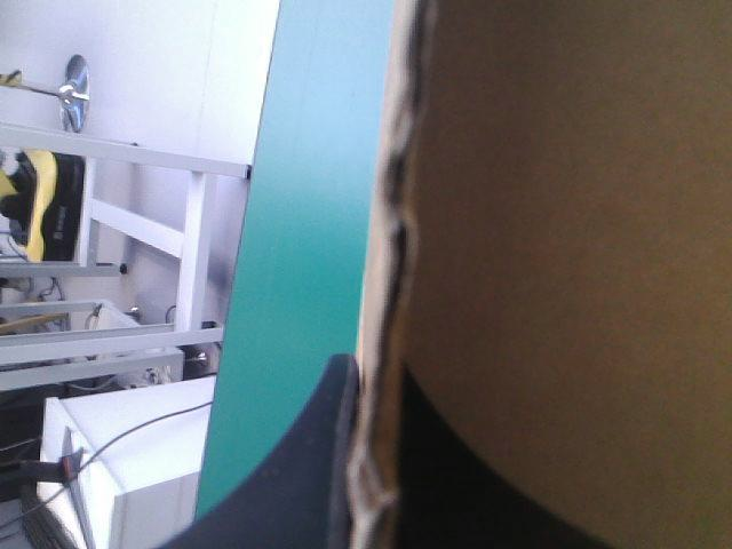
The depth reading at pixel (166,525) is 1.070 metres.
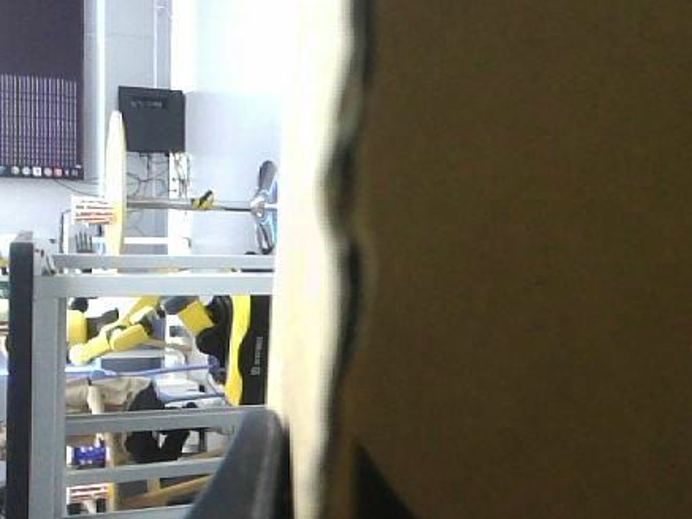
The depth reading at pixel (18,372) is 1.471 metres.
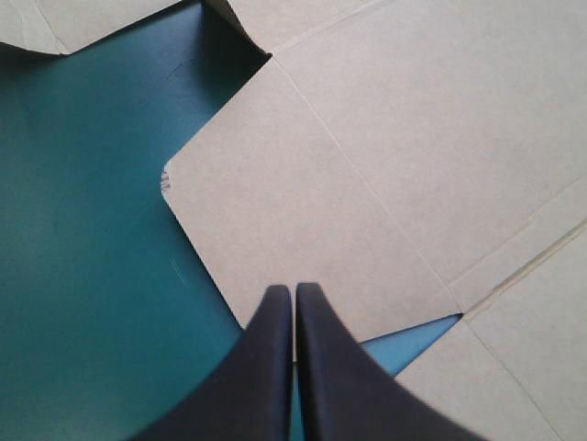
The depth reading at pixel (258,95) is 0.285 metres.
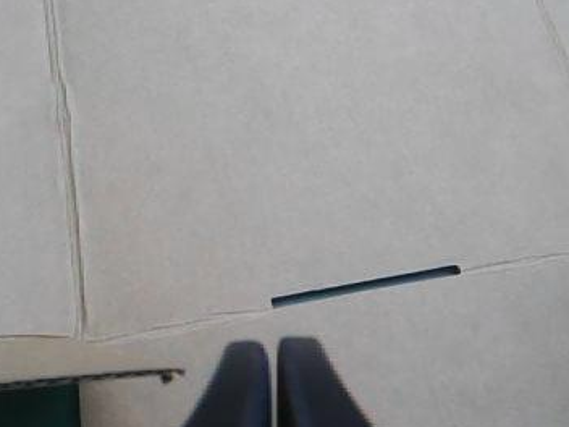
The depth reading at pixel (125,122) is 0.263 metres.
